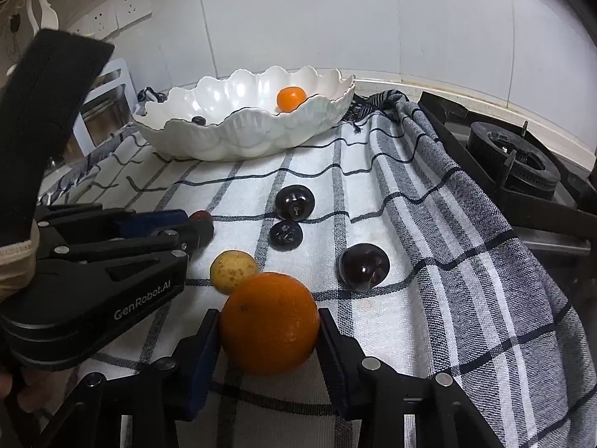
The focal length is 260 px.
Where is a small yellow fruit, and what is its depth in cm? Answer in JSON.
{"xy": [233, 271], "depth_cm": 13.7}
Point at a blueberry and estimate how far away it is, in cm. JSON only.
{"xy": [286, 233], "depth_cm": 16.4}
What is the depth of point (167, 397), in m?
0.064
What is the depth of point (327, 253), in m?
0.155
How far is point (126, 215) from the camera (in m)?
0.145
